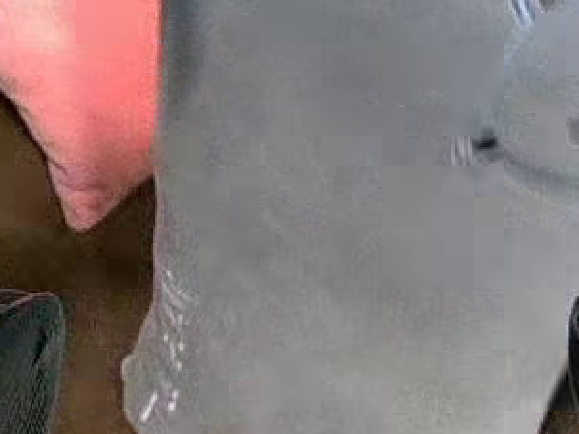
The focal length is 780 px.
- distance from camera to the point at x=199, y=188: 33 cm
- depth at the point at x=379, y=335: 33 cm
- more remote of the point at x=450, y=199 and the point at x=276, y=291: The point at x=276, y=291
- farther from viewpoint the point at x=300, y=398 vs the point at x=243, y=56: The point at x=300, y=398
- the point at x=235, y=90 distance from viewpoint: 29 cm
- estimated 3D distance, the point at x=235, y=90 to the point at x=300, y=398: 16 cm
- the point at x=243, y=56 ↔ the point at x=379, y=335 distance: 13 cm
